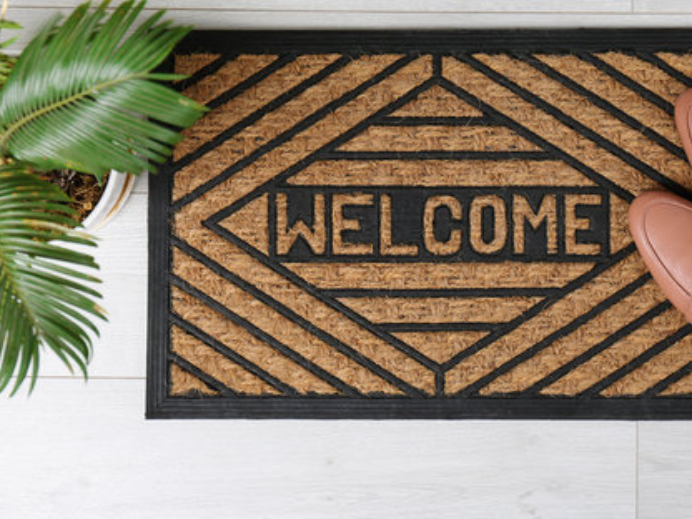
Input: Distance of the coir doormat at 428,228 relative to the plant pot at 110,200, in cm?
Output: 30.5 cm
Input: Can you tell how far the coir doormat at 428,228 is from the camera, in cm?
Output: 85.1 cm
